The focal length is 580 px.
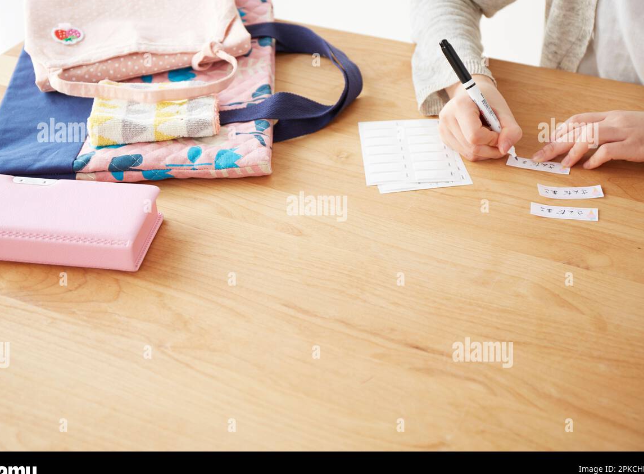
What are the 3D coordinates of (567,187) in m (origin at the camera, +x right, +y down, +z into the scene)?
(0.35, -0.07, 0.83)

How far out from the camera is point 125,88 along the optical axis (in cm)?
88

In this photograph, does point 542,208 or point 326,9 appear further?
point 326,9

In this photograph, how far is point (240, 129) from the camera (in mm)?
870

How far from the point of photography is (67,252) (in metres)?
0.68

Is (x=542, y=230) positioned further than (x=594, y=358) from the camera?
Yes

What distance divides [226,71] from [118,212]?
0.41 m

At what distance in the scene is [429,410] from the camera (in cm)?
57

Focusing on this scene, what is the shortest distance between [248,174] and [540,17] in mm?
1882

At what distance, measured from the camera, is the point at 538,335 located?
64 cm

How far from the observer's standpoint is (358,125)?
0.94m

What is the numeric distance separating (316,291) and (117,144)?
38 centimetres

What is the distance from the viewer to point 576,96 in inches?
39.9

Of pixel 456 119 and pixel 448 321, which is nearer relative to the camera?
pixel 448 321

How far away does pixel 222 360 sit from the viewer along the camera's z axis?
0.61 m

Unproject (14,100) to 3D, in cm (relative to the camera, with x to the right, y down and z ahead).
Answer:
(-50, -22, 92)

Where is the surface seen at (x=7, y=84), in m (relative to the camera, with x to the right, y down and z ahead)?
(-0.55, -0.27, 1.00)

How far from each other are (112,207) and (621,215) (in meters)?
0.67

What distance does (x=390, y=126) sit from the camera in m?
0.94

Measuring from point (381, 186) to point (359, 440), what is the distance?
0.38m

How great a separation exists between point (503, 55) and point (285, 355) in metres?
2.19
